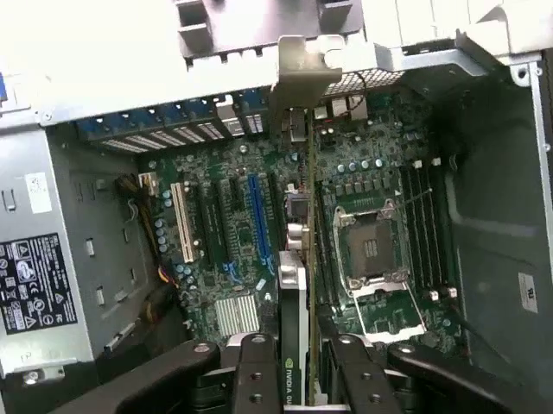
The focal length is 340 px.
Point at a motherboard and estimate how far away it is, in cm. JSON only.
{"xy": [227, 196], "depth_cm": 37.4}
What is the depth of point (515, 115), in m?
0.242
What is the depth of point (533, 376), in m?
0.272
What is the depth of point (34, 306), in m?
0.232
